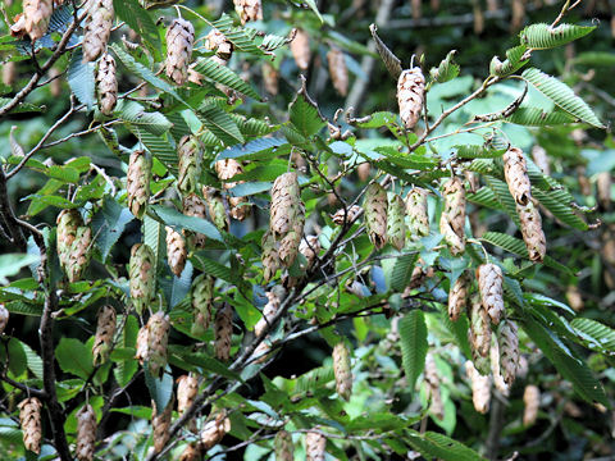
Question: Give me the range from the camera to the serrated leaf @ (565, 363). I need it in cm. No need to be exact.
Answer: ~91 centimeters

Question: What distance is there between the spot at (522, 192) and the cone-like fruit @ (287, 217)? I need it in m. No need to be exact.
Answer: ~0.16 meters

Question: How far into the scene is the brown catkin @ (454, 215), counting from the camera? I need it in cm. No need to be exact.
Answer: ~83 centimeters

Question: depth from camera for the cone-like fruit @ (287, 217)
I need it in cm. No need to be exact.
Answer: ~79 centimeters

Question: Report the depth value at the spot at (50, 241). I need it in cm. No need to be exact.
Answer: ~86 centimeters

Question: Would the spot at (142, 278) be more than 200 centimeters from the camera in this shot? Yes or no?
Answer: No

